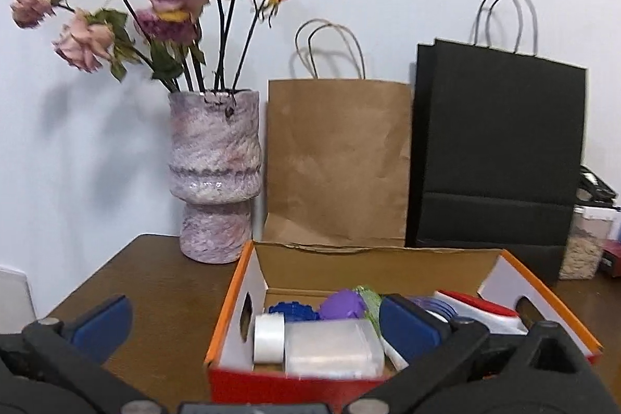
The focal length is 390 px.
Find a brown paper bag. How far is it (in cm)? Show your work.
Pixel: (338, 137)
Opposite edges: (267, 130), (410, 135)
Size in the image = √((410 − 267)² + (135 − 130)²) = 143 px
True size ≈ 20.3 cm
Depth = focal length × true size ÷ size in the image = 390 × 20.3 ÷ 143 = 55.4 cm
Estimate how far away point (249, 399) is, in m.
0.24
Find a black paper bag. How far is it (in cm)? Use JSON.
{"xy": [497, 118], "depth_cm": 42.4}
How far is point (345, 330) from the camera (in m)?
0.32
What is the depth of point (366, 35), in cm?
52.4
